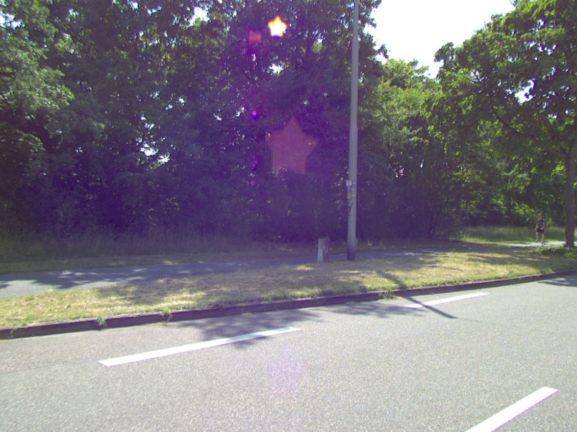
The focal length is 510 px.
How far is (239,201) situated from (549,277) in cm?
1153

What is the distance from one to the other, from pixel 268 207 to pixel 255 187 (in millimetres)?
1503

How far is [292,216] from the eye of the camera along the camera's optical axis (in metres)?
22.2

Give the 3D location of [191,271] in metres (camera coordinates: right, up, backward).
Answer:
(-2.39, -1.31, -12.29)

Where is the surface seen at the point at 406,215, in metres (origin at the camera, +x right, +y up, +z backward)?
(6.94, 0.03, -30.67)

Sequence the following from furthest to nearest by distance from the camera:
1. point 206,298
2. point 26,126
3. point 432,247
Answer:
point 432,247
point 26,126
point 206,298

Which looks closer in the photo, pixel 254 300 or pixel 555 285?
pixel 254 300

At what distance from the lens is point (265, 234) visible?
2242cm

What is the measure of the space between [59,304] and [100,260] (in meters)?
6.04

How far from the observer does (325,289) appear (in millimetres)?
9875

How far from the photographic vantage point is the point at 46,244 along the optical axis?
14.3 metres

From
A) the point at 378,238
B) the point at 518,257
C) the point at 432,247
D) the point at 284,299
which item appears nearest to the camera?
the point at 284,299

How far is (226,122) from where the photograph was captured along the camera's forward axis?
19824mm

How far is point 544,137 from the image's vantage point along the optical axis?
853 inches

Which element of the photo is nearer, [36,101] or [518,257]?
[36,101]

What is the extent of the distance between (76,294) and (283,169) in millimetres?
14485

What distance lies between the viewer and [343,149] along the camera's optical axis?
21088 mm

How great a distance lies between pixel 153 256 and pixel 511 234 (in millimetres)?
28391

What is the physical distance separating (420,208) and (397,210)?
1.33m

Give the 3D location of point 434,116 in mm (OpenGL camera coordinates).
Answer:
(6423, 4229, -22960)

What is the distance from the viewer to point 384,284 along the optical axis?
35.7 ft

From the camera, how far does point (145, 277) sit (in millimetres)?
11324

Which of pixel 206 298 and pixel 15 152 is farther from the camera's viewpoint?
pixel 15 152
